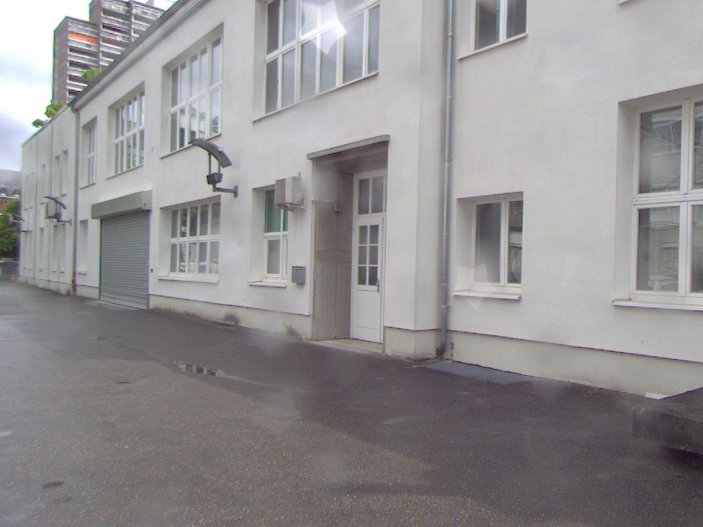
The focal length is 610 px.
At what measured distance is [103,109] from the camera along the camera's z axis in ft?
82.1

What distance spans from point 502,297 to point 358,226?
14.4 ft

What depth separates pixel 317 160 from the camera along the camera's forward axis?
39.1 ft

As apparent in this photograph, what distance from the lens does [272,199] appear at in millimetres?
12367

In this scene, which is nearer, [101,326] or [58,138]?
[101,326]

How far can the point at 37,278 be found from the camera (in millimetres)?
36126

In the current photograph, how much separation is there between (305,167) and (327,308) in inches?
107

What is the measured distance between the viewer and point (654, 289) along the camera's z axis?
7170 millimetres

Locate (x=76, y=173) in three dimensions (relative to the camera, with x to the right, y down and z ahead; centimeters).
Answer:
(-1253, -399, 2889)

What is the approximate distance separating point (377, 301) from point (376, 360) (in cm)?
202

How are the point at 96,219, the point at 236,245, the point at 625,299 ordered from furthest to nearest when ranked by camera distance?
the point at 96,219
the point at 236,245
the point at 625,299

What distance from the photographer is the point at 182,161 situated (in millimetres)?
17753

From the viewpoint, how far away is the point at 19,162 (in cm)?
4202

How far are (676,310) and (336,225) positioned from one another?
23.0 ft

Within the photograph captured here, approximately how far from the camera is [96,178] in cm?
2578

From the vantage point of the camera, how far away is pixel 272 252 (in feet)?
47.9

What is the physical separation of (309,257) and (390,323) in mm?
2822

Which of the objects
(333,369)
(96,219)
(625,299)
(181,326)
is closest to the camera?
(625,299)

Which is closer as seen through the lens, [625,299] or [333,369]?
[625,299]

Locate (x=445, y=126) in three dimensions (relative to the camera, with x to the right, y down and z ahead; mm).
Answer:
(1489, -2071, 9455)

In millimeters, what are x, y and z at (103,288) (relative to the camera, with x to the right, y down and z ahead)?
(-9750, 944, 24833)

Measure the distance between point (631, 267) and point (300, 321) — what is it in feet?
22.1

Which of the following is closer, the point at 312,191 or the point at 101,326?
the point at 312,191
